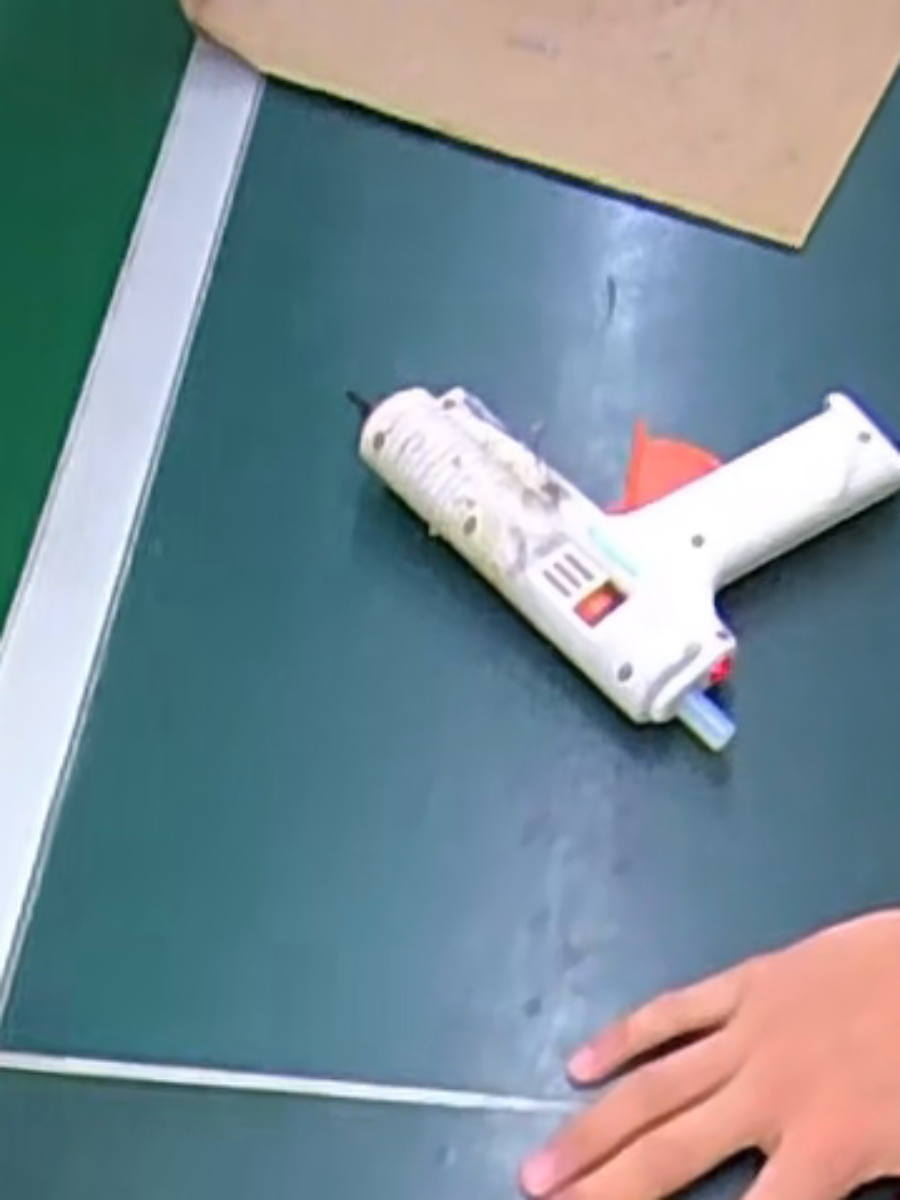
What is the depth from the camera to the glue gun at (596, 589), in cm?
66.7
